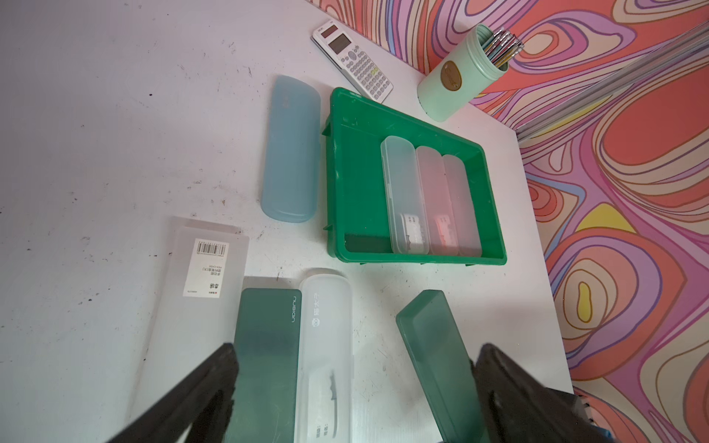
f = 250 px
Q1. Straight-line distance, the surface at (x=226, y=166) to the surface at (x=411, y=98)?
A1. 431 millimeters.

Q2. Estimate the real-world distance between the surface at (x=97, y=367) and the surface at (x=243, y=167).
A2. 232 millimeters.

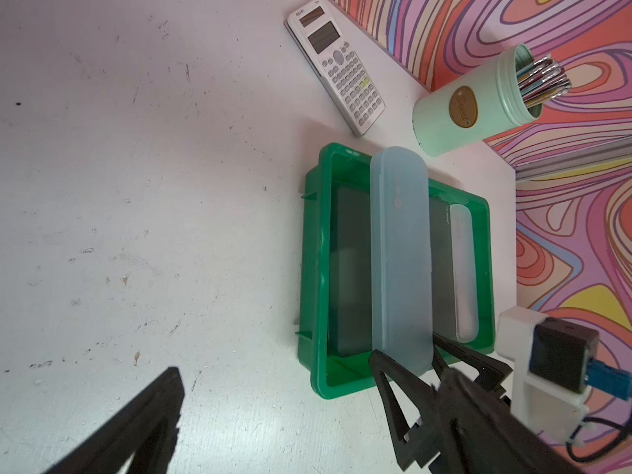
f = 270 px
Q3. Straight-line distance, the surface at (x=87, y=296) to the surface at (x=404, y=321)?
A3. 281 millimeters.

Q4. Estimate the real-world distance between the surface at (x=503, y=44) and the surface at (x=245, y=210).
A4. 510 millimeters.

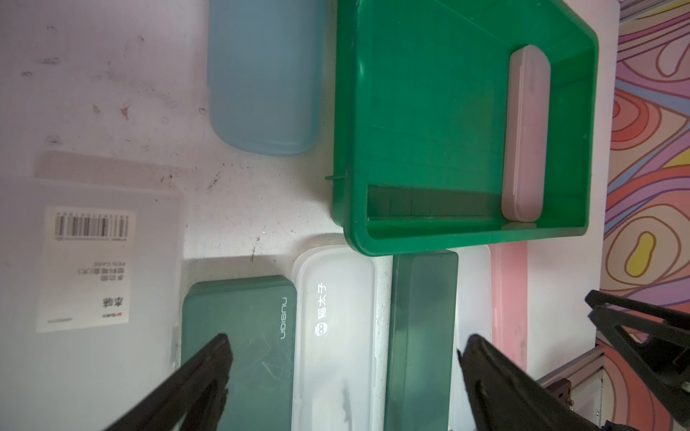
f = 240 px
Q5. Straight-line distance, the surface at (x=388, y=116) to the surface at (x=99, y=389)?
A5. 259 millimeters.

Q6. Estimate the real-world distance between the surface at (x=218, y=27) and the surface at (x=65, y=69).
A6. 82 millimeters.

